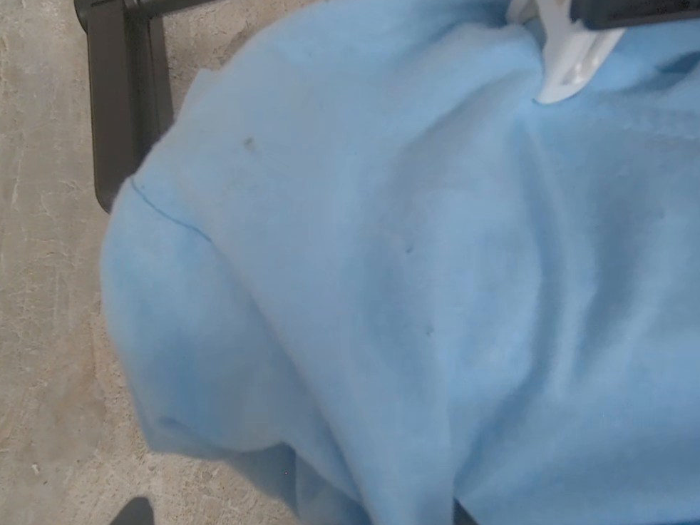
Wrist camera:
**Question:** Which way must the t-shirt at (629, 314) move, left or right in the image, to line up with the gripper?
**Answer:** Left.

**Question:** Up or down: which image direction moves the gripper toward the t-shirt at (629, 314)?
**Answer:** Up.

